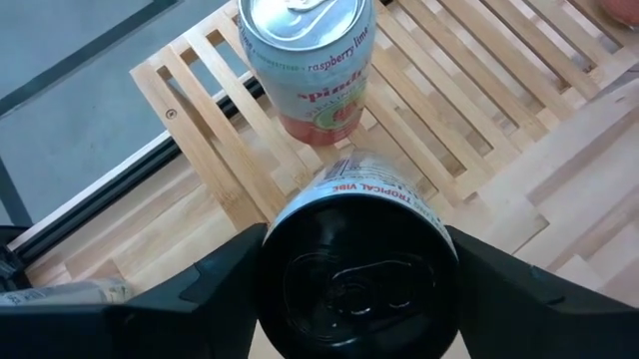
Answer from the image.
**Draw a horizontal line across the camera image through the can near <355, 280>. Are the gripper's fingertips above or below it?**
above

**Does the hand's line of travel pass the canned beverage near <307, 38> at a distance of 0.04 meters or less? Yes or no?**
no

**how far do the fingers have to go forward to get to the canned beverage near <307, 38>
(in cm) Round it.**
5 centimeters

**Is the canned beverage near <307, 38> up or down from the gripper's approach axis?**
up

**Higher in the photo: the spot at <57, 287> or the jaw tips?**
the jaw tips

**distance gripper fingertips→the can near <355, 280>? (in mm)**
25 millimeters

